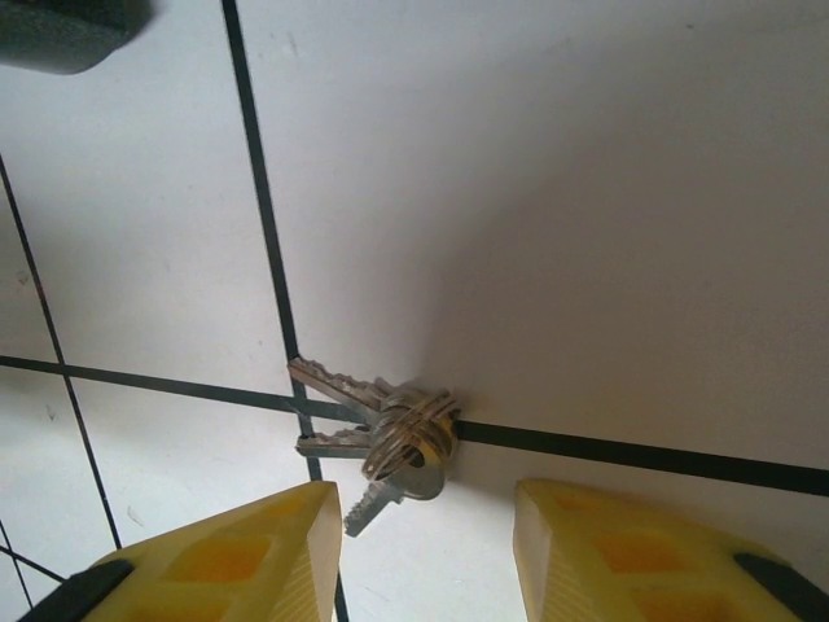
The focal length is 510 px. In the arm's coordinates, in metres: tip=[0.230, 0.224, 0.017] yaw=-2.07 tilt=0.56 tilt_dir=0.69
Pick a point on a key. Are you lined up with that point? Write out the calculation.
Key: pixel (389, 434)
Going straight down, the gripper lands at: (433, 496)
Offset right in the image ≈ -0.008 m
Offset up in the image ≈ 0.011 m
Image right, in the arm's axes = (cos(yaw), sin(yaw)) = (cos(-2.07), sin(-2.07)) = (-0.479, -0.878)
Image up, in the arm's axes = (-sin(yaw), cos(yaw)) = (0.878, -0.479)
Move = offset right × image right + offset up × image up = -0.008 × (-0.479, -0.878) + 0.011 × (0.878, -0.479) = (0.013, 0.002) m
Target = tip + move = (0.230, 0.224) + (0.013, 0.002) = (0.243, 0.226) m
Length of the move = √(0.013² + 0.002²) = 0.013 m
Lined up (within 0.02 m)? 0.013 < 0.02, so yes
